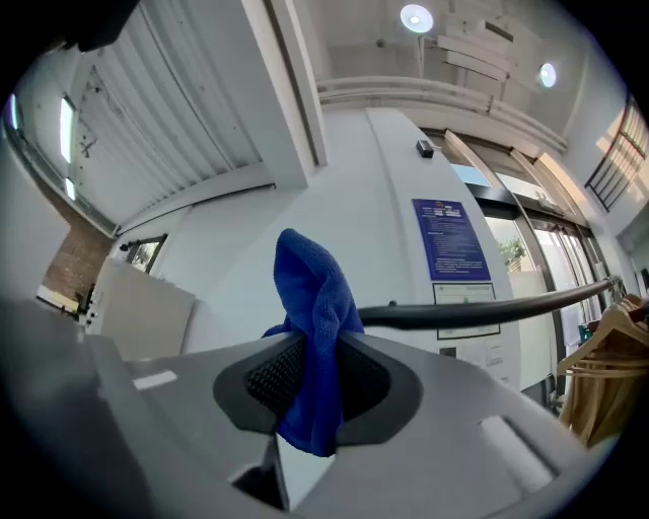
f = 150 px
camera depth of the blue cloth located at (311, 303): 11 centimeters.
Distance (the blue cloth located at (311, 303), the point at (376, 366)): 6 centimeters.
the point at (440, 303) depth from viewpoint: 47 centimeters.
estimated depth of the point at (333, 127): 148 centimeters.
